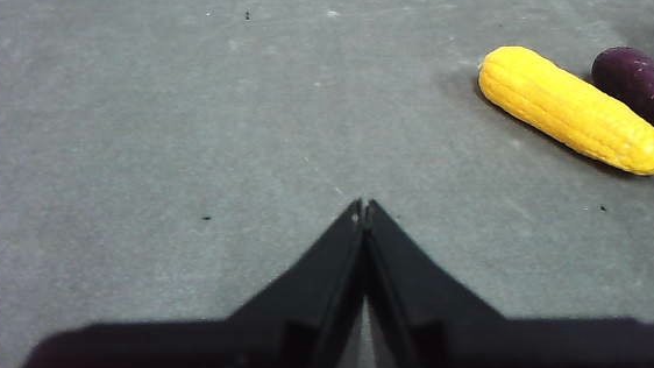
Which sits closer to the frame's left border: the eggplant at 625,72 or the corn at 519,80?
Answer: the corn
Hit the eggplant at 625,72 sideways toward the farthest side edge of the frame. Which way is that, left or right?
Answer: left
The corn at 519,80 would fall on which page of a book spread, left or right, if the image is printed as-is?
Answer: right
